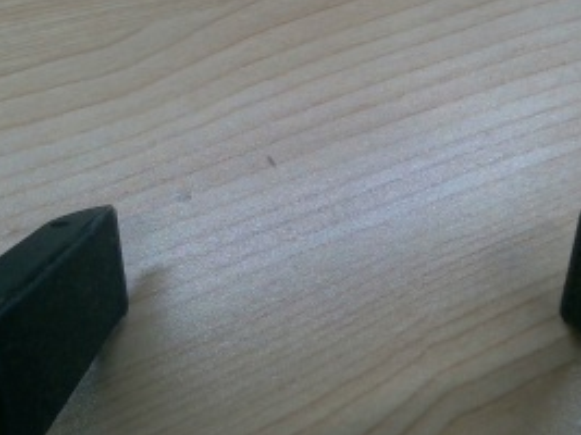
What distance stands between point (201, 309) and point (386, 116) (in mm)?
66

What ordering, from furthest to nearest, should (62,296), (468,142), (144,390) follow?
(468,142)
(144,390)
(62,296)

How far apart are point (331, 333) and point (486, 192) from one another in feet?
0.164

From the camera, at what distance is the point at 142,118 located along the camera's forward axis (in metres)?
0.120

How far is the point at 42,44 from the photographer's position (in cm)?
13.0

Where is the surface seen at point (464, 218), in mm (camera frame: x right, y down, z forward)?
(40, 0, 108)

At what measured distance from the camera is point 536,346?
97 millimetres

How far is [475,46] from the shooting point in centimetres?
12.9

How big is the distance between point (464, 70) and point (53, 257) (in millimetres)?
109

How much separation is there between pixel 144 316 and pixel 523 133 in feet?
0.329

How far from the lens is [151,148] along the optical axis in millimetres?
116

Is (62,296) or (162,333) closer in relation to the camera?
(62,296)

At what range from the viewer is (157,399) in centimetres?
9.4

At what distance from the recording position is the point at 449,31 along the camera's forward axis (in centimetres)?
13.1

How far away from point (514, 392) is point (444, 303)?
2.1 cm

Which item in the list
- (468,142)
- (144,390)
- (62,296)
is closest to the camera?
(62,296)

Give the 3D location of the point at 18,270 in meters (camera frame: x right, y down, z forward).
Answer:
(-0.037, 0.007, 0.065)

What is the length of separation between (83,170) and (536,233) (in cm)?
10.8

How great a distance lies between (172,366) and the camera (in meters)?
0.096

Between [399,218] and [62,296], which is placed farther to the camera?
[399,218]

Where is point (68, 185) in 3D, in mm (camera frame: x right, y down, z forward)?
(-53, -8, 112)

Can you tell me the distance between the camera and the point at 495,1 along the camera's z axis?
0.136 m

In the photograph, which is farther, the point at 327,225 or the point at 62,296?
the point at 327,225
